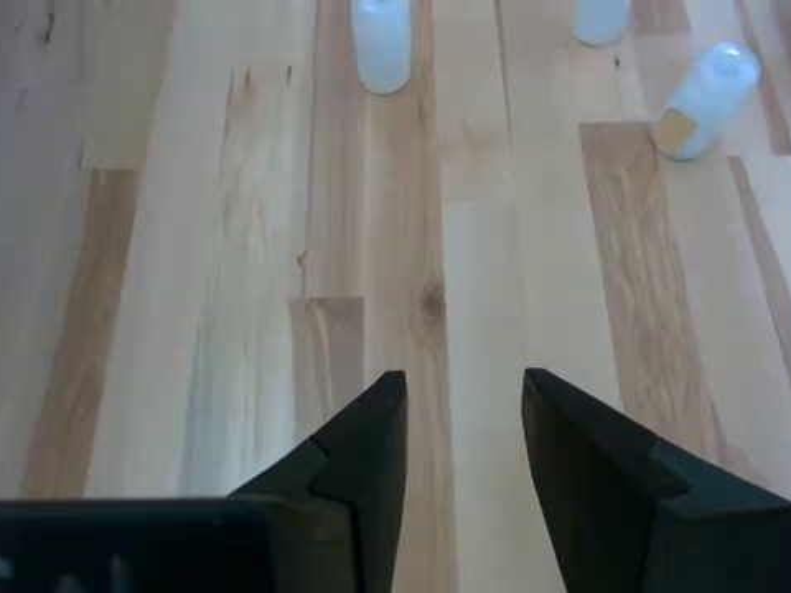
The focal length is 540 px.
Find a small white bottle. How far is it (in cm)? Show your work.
Position in the image: (712, 93)
Edge pixels: (680, 83), (729, 117)
Size in pixels = √((729 − 680)² + (117 − 83)²) = 60 px
True size ≈ 3.2 cm
Depth = focal length × true size / size in pixels = 540 × 3.2 / 60 = 28.8 cm
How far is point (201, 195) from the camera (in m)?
0.309
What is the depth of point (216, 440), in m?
0.260
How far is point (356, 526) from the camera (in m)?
0.060
